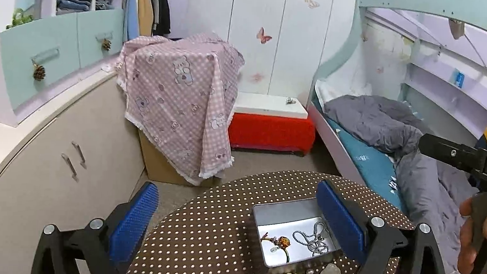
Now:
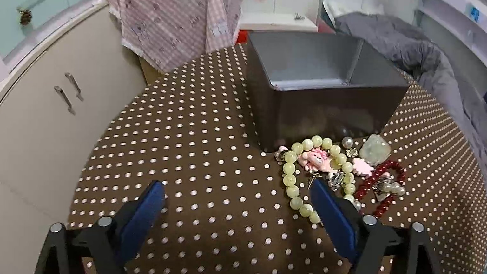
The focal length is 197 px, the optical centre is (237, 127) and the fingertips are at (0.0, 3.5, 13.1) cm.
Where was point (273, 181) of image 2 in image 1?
out of view
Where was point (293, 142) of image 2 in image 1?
out of view
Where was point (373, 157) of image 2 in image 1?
out of view
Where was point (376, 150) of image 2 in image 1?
out of view
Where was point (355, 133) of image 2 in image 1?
[317, 264]
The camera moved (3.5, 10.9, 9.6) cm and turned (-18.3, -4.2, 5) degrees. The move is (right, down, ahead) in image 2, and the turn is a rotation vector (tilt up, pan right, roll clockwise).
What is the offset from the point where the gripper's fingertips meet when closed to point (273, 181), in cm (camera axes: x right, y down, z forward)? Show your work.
In image 1: out of view, so can't triangulate
Depth ≈ 14.4 cm
Right of the camera ≈ 2.7 cm
Down from the camera ≈ 4.1 cm
From the fingertips = (right, down, depth) - fingertips = (2.7, 4.1, 14.4) - (0.0, 3.5, 13.1) = (2.7, 0.6, 1.3) cm
Would closing now pinch that exact spot? maybe
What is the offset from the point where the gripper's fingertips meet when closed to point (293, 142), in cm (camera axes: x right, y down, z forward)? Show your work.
In image 1: out of view, so can't triangulate
Depth ≈ 15.4 cm
Right of the camera ≈ 4.6 cm
Down from the camera ≈ 1.2 cm
From the fingertips = (right, down, depth) - fingertips = (4.6, 1.2, 15.4) - (0.0, 3.5, 13.1) = (4.6, -2.3, 2.3) cm
Would closing now pinch that exact spot? no
